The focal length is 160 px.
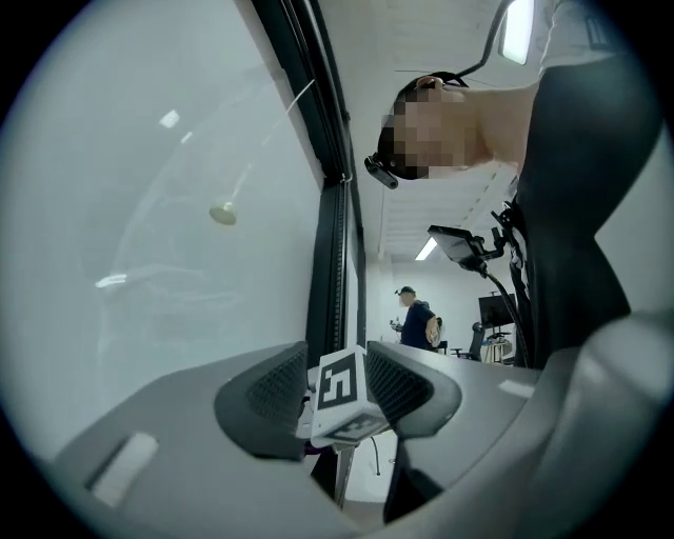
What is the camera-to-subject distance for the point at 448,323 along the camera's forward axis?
3081 mm

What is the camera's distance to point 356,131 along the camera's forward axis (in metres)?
1.265

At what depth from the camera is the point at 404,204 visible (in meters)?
2.264

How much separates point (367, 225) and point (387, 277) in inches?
55.28

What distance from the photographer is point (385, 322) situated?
3.149m

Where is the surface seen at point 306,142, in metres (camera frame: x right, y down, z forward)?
(-0.094, -0.395, 0.419)

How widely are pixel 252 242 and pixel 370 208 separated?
2369 mm

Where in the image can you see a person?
[418, 322]

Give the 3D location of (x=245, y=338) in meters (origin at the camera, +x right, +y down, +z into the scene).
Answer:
(-0.135, 0.105, 0.206)

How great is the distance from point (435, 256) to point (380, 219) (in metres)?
1.953

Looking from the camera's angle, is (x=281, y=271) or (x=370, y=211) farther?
(x=370, y=211)

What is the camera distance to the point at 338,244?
0.492m

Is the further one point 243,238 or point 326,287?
point 326,287

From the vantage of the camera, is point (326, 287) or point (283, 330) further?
point (326, 287)

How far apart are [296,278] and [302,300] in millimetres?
68

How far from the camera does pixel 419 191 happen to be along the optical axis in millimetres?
1980

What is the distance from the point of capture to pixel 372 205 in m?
2.264

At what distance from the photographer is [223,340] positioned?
0.167 meters
